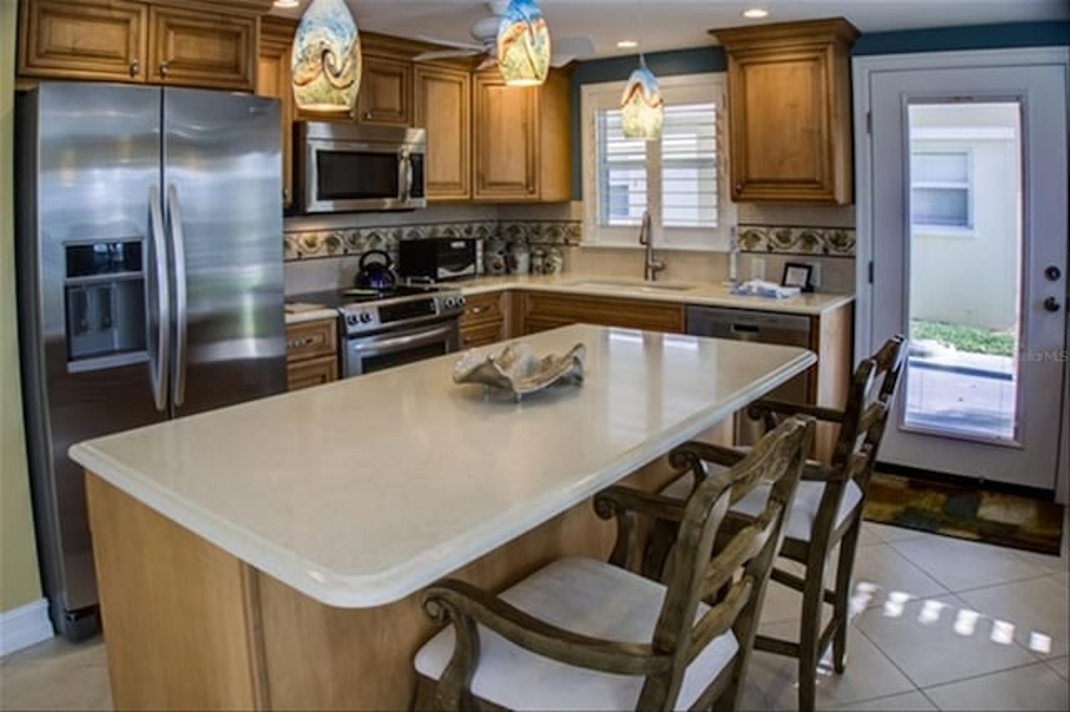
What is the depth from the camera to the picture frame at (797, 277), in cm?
463.7
